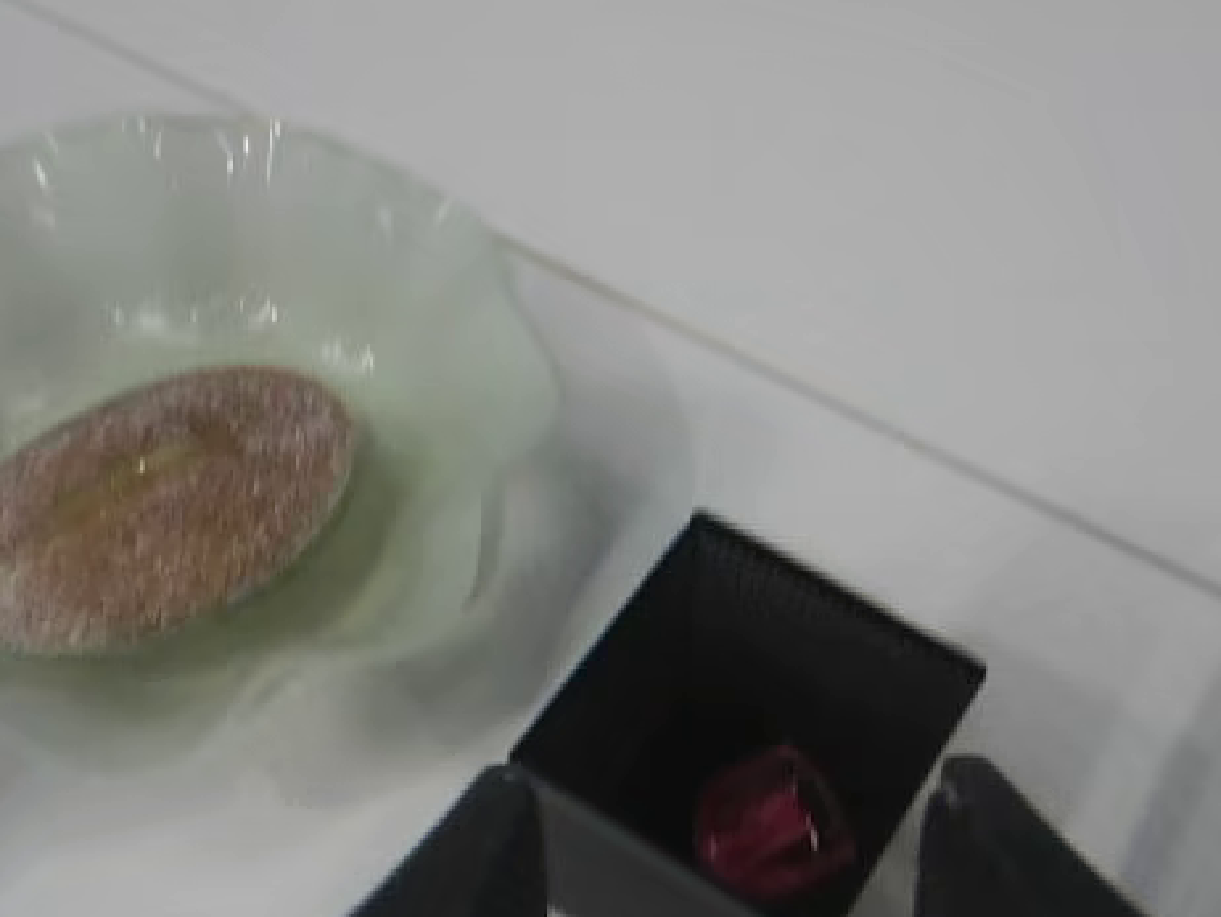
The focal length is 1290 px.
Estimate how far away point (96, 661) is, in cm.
35.1
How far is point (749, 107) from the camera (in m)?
0.506
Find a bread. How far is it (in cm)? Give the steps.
Position in the image: (173, 498)
Edge pixels: (92, 411), (184, 621)
Span in pixels = sqrt((184 - 92)**2 + (621 - 411)**2) = 229 px
Actual span ~ 5.8 cm
Distance from the camera = focal length * actual span / span in pixels = 1290 * 5.8 / 229 = 32.7 cm
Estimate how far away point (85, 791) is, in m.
0.348
